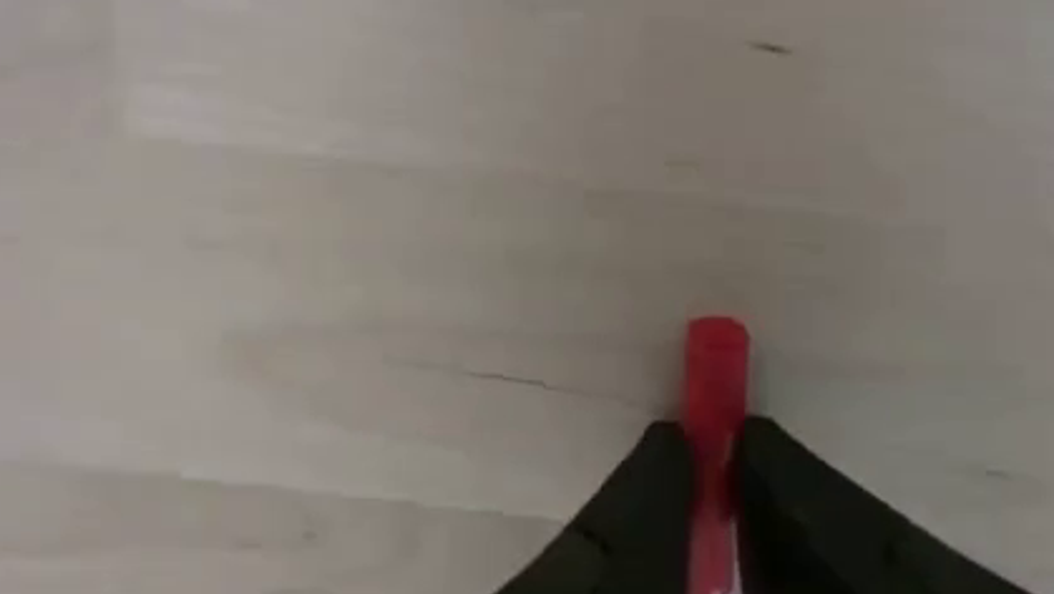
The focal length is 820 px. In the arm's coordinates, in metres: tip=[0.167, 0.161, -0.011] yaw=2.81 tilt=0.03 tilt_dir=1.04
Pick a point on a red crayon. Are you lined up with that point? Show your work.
Red crayon: at (713, 396)
Where the gripper would land: (707, 451)
Offset right in the picture ≈ 0.001 m
Offset up in the picture ≈ 0.011 m
Picture right, in the arm's axes = (cos(yaw), sin(yaw)) = (cos(2.81), sin(2.81)) = (-0.946, 0.326)
Picture up, in the arm's axes = (-sin(yaw), cos(yaw)) = (-0.326, -0.946)
Move = offset right * picture right + offset up * picture up = 0.001 * (-0.946, 0.326) + 0.011 * (-0.326, -0.946) = (-0.005, -0.010) m
New position = tip + move = (0.167, 0.161) + (-0.005, -0.010) = (0.162, 0.151) m
Distance to move = sqrt((-0.005)^2 + (-0.010)^2) = 0.011 m
Lined up (within 0.02 m)? 0.011 < 0.02, so yes
